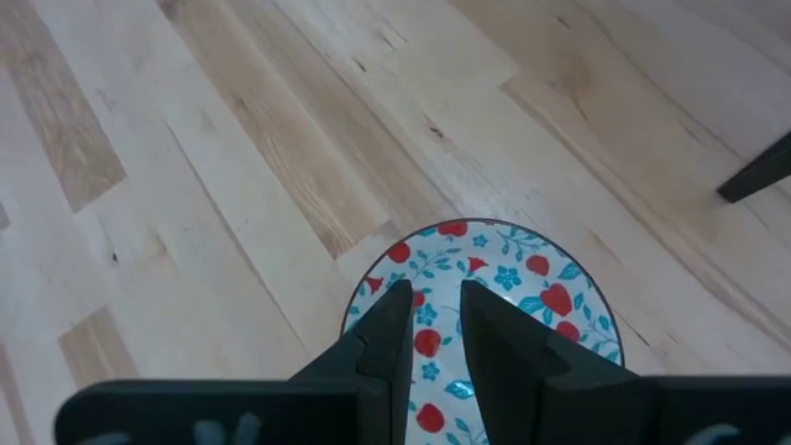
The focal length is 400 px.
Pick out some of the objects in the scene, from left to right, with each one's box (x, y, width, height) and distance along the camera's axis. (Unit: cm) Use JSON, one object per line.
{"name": "floral plate", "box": [344, 219, 279, 226], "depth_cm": 19.7}
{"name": "black plastic part", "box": [718, 132, 73, 71], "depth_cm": 18.8}

